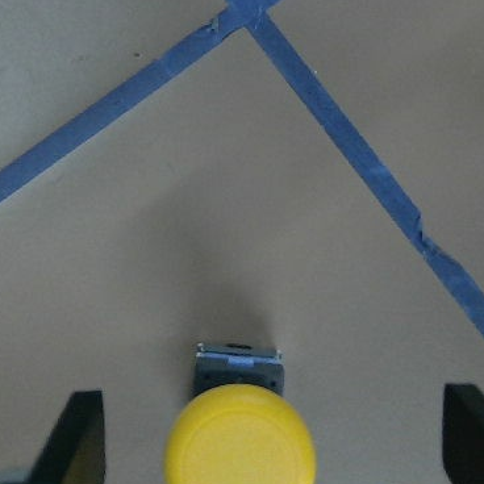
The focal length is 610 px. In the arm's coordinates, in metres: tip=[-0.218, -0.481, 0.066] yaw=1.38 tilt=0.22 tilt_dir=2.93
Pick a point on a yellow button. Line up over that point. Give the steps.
Yellow button: at (241, 443)
Where the gripper would land: (271, 411)
Error right in the image ~ -0.008 m
Error up in the image ~ -0.005 m
Image right, in the arm's axes = (cos(yaw), sin(yaw)) = (cos(1.38), sin(1.38)) = (0.190, 0.982)
Image up, in the arm's axes = (-sin(yaw), cos(yaw)) = (-0.982, 0.190)
Move = error right * image right + error up * image up = -0.008 * (0.190, 0.982) + (-0.005) * (-0.982, 0.190) = (0.003, -0.009) m
New position = tip + move = (-0.218, -0.481) + (0.003, -0.009) = (-0.215, -0.490) m
Distance to move = sqrt(0.003**2 + (-0.009)**2) = 0.009 m
Lined up to begin with (within 0.02 m)? 0.009 < 0.02, so yes
